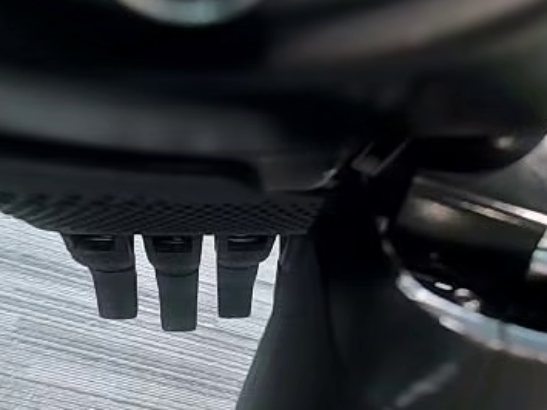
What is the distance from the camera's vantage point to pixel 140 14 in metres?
0.05

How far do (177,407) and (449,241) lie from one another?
0.61m

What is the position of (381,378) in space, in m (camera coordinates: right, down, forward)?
(0.016, 0.025, 0.066)

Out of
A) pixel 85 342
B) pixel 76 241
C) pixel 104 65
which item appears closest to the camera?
pixel 104 65

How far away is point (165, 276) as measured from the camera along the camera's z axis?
0.14 m

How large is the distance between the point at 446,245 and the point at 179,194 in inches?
1.61

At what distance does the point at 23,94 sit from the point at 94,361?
0.62 metres

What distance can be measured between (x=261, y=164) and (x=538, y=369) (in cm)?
4.5

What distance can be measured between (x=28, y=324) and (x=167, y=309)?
53.2cm

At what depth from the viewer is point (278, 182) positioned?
7.1cm

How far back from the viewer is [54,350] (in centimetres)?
58.1

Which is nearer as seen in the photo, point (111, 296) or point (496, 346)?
point (496, 346)

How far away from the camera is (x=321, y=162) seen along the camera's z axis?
0.07m

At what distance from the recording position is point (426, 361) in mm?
63

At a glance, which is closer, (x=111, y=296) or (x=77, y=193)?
(x=77, y=193)

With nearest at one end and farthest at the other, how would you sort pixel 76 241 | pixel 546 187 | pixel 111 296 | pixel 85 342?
1. pixel 546 187
2. pixel 76 241
3. pixel 111 296
4. pixel 85 342

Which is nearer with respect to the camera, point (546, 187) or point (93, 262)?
point (546, 187)

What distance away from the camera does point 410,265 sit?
7.4 centimetres

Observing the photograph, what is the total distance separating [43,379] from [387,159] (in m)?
0.62

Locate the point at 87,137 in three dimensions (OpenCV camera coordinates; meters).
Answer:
(-0.024, -0.008, 0.060)

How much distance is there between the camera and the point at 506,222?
0.07 m

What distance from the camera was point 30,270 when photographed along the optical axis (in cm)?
62.6

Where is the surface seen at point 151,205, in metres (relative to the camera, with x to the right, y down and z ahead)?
(-0.020, 0.000, 0.077)
